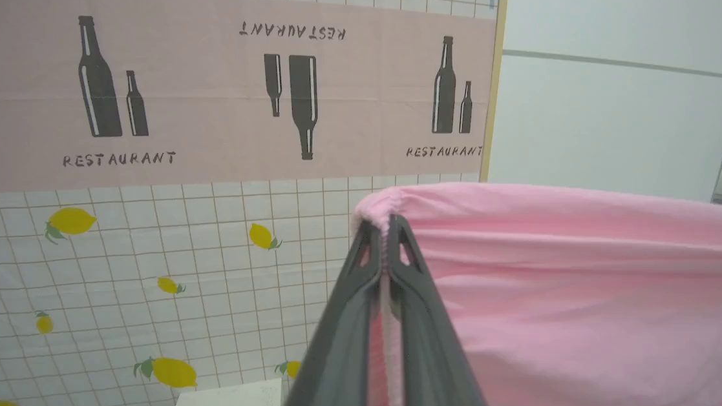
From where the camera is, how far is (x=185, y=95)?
524 millimetres

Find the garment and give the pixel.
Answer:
(574, 304)

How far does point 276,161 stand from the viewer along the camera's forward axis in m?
0.59

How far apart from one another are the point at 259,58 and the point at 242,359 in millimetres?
620

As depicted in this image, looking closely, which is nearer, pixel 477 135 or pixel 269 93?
pixel 269 93

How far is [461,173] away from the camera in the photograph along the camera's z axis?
687 millimetres

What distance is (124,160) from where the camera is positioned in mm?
533

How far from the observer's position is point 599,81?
2.897 ft

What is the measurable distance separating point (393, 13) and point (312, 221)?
416 mm

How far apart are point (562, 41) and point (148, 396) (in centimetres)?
133.2

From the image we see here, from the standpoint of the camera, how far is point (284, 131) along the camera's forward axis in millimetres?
580

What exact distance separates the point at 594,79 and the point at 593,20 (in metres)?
0.15

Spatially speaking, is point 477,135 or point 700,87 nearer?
point 477,135

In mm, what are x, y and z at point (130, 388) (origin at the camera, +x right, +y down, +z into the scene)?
(-493, 398, 666)

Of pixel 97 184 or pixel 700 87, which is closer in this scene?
pixel 97 184

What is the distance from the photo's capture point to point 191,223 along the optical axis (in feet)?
1.94

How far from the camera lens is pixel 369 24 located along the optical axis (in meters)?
0.56

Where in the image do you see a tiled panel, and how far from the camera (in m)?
(154, 253), 0.592 m

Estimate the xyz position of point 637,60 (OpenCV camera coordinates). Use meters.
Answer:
(0.824, -0.429, 0.891)

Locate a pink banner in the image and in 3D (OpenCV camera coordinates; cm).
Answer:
(205, 84), at (-25.9, -19.7, 52.7)
